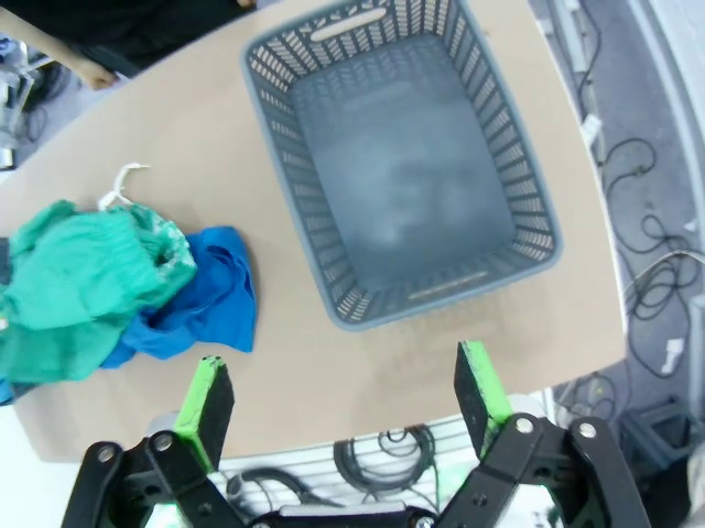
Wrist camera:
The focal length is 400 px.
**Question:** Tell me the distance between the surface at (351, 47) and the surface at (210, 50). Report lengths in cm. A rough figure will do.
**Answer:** 20

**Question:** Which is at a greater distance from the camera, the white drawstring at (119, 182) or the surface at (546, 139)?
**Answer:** white drawstring at (119, 182)

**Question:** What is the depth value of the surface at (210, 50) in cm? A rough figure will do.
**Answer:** 47

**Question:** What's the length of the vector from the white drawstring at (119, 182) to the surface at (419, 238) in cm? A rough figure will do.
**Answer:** 43

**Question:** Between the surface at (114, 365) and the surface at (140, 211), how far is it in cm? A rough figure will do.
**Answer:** 24

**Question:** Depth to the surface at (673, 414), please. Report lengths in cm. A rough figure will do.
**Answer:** 120

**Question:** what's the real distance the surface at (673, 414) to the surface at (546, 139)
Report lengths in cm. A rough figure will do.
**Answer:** 154

